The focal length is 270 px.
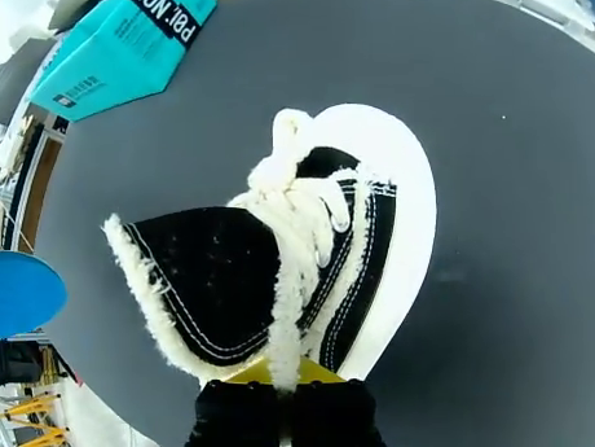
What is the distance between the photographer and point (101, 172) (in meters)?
0.34

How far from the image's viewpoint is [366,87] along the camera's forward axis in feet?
0.76

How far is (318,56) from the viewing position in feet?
0.85

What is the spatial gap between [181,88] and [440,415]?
45.7cm

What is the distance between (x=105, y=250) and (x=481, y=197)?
41.8 cm

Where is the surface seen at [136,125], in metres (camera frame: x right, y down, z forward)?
(-0.232, -0.151, 0.331)

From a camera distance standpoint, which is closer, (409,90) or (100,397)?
(409,90)

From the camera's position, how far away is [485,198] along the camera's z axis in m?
0.18

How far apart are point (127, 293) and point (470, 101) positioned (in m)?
0.41

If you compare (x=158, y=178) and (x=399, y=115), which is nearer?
(x=399, y=115)

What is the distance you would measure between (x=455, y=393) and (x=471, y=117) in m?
0.23

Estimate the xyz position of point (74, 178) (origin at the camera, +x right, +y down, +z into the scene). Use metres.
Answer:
(-0.405, -0.095, 0.371)

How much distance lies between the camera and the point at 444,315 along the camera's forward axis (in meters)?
0.17

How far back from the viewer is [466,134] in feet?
0.64

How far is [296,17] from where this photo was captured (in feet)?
0.95

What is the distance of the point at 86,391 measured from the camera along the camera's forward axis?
4.362 feet

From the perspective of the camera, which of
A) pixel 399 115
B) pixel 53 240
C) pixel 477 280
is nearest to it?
pixel 477 280

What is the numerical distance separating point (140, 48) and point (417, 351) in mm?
447

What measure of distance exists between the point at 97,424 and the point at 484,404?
8.049ft

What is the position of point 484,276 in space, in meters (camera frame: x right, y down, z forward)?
(0.142, 0.036, 0.167)

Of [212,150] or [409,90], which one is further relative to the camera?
[212,150]

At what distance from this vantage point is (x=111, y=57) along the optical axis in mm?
235

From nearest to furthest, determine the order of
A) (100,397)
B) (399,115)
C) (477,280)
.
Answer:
(477,280) < (399,115) < (100,397)
